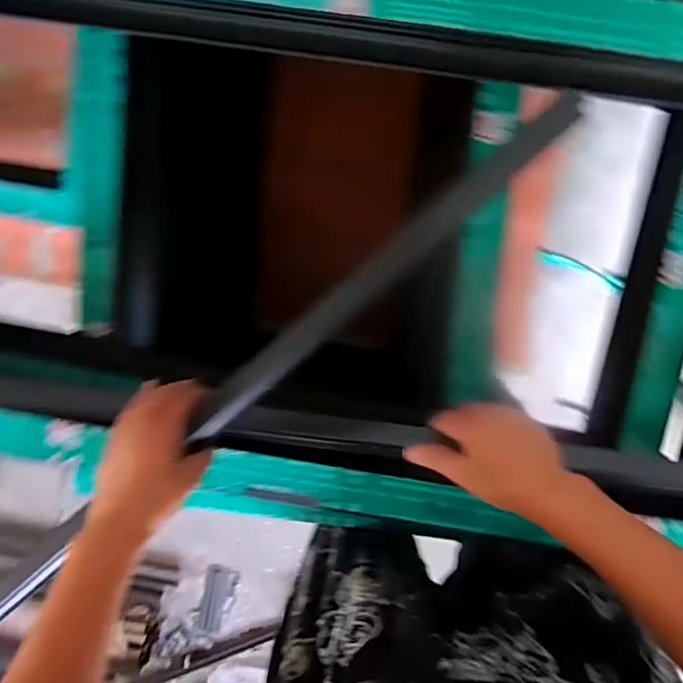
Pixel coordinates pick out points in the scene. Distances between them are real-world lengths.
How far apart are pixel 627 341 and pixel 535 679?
334 millimetres

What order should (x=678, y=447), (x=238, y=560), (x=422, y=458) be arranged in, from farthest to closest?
(x=238, y=560) > (x=678, y=447) > (x=422, y=458)

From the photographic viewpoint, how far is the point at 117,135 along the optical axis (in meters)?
0.63

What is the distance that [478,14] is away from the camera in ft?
1.46

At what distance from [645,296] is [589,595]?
287mm

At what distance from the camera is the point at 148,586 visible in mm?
1453

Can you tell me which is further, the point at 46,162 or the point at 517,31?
the point at 46,162

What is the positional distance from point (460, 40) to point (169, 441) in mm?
417

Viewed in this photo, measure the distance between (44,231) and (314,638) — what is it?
124.8 cm

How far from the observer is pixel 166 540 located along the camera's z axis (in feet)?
4.66

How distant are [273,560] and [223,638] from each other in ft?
0.73

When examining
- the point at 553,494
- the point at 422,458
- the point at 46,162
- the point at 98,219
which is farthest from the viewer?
the point at 46,162

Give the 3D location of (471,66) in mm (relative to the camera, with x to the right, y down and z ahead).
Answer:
(118, -246, 482)

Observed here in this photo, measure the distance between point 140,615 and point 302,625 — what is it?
1.08m

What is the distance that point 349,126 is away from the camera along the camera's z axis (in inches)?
57.16

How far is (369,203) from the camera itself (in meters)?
1.55

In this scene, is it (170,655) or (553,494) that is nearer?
(553,494)

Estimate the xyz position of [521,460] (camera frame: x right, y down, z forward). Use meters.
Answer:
(0.148, 0.095, 0.447)

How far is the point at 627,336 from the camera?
1.854 ft

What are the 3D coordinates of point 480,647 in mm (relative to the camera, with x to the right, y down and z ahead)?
(113, 240, 446)

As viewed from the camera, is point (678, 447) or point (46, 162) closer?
point (678, 447)

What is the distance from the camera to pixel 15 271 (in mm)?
1385

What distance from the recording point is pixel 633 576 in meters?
0.39
